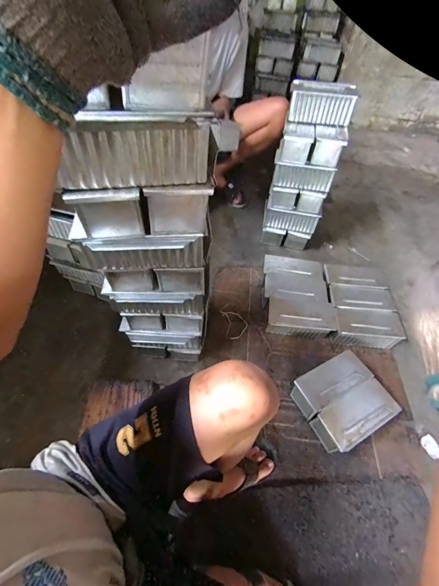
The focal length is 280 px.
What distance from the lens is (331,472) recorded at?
0.69 m

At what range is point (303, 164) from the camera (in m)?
0.92

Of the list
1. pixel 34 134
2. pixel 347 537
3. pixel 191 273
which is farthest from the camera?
pixel 347 537

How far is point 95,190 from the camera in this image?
34.5 cm

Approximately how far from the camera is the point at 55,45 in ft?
0.48

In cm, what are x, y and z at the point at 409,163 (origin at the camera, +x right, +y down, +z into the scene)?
(120.3, -81.8, 177.4)

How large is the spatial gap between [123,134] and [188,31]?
137mm

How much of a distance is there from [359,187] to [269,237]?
2.505 feet

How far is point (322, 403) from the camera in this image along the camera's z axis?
2.295 feet

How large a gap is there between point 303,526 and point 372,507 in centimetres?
16.9

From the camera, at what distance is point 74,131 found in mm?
283

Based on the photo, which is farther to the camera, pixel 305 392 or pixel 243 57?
pixel 243 57

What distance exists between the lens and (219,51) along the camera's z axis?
1.05 meters

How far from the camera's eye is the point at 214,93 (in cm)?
117.5

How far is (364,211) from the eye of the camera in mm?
1410

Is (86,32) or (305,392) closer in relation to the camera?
(86,32)

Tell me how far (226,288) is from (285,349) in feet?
1.00

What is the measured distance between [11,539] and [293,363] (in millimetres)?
755

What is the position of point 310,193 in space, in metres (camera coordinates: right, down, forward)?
(0.327, -0.356, 1.006)

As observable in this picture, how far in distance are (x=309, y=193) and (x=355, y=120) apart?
1513 mm

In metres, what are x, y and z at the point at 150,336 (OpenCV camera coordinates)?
(-0.173, 0.110, 0.707)

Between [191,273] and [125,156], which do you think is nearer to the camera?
[125,156]

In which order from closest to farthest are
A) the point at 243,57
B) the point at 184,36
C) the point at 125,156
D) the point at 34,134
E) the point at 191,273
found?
the point at 34,134, the point at 184,36, the point at 125,156, the point at 191,273, the point at 243,57
